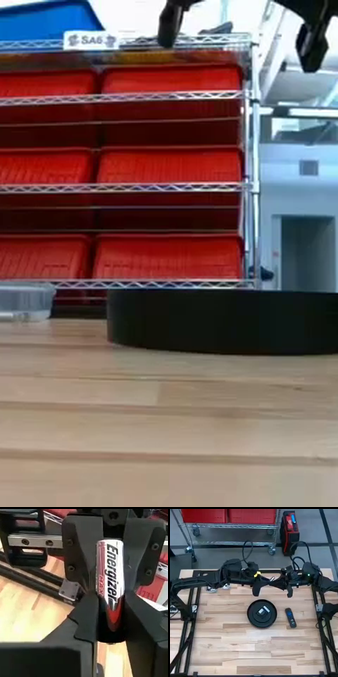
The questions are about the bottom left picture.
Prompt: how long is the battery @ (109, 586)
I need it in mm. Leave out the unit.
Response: 42

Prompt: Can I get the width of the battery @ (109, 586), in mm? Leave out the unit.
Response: 13

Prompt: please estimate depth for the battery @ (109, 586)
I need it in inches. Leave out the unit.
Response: 4

